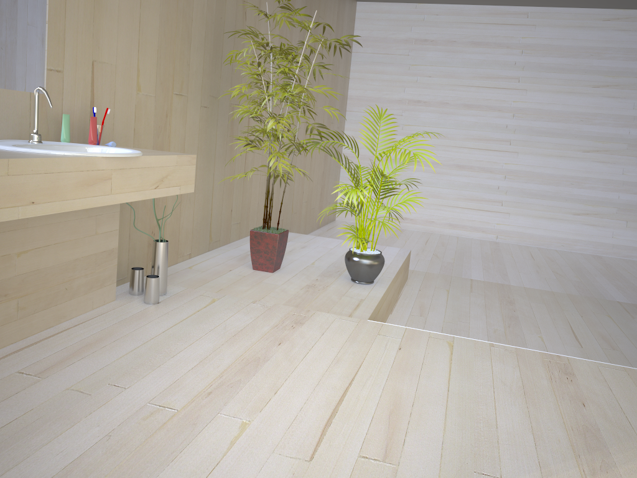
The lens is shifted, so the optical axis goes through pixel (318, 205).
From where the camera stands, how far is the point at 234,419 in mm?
1753

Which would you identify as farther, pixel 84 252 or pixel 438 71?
pixel 438 71

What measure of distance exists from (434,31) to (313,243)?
3982mm

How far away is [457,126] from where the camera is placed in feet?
24.0

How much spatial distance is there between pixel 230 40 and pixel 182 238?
1459 mm

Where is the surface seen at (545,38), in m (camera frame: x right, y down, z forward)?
(2.85, -2.10, 6.91)

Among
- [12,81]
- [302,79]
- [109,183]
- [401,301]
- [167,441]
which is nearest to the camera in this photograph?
[167,441]

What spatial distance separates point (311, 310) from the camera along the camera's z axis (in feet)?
9.56

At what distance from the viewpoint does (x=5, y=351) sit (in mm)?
2082

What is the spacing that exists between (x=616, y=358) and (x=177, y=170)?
2.84 meters

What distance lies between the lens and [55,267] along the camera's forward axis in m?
2.33

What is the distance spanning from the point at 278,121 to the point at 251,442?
2099mm

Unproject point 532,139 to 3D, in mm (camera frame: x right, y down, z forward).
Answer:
(2753, -850, 7073)

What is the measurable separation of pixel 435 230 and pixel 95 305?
5.57m

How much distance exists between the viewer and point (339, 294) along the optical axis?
3.25 metres

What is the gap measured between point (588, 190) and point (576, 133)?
730 mm

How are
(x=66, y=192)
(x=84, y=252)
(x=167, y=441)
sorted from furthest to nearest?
1. (x=84, y=252)
2. (x=66, y=192)
3. (x=167, y=441)

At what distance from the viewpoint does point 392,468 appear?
1.57 meters

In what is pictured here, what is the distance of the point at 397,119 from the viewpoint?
751cm

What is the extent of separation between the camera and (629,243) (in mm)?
6884

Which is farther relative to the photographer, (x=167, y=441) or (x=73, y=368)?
(x=73, y=368)

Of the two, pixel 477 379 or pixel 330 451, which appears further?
pixel 477 379

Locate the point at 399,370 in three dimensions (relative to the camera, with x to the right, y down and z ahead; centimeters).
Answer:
(33, 67, 225)
